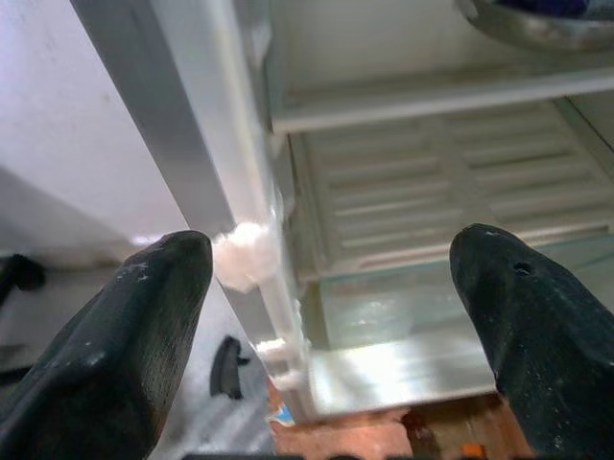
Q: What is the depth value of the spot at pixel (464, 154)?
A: It's 0.417 meters away.
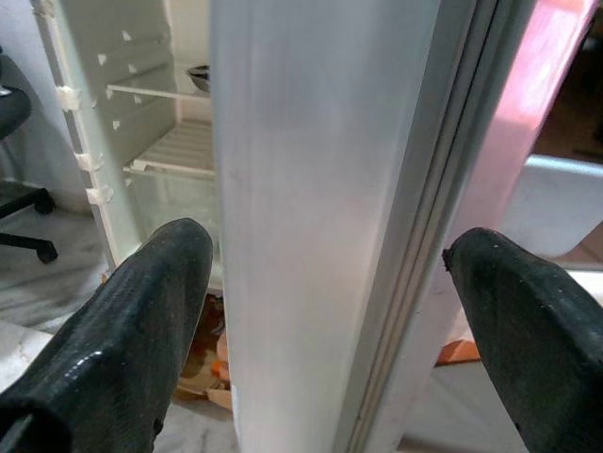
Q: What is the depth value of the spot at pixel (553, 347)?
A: It's 0.063 meters away.
